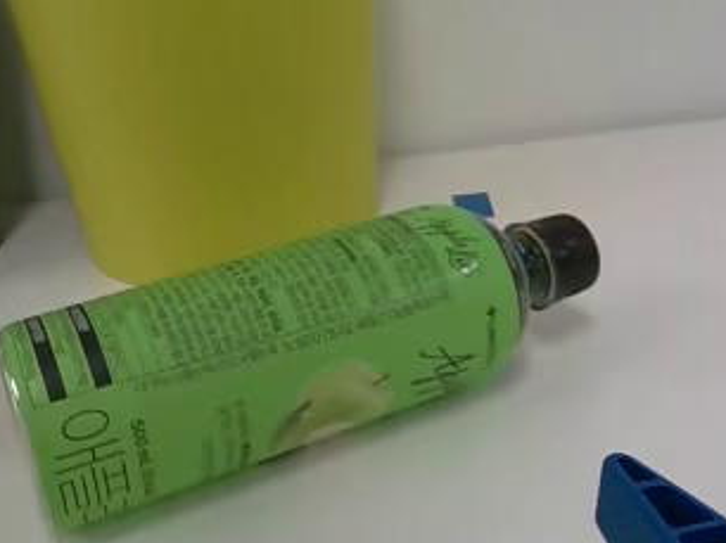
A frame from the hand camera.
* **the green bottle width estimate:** 6 centimeters
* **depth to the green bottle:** 27 centimeters
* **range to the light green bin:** 39 centimeters
